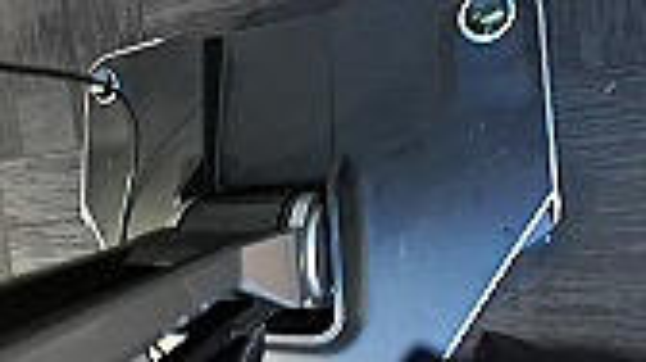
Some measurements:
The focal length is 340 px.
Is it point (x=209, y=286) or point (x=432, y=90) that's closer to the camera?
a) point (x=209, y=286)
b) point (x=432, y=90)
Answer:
a
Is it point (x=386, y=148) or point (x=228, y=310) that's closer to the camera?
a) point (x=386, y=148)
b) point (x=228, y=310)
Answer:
b
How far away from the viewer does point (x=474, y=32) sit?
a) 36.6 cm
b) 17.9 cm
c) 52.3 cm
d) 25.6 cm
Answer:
a
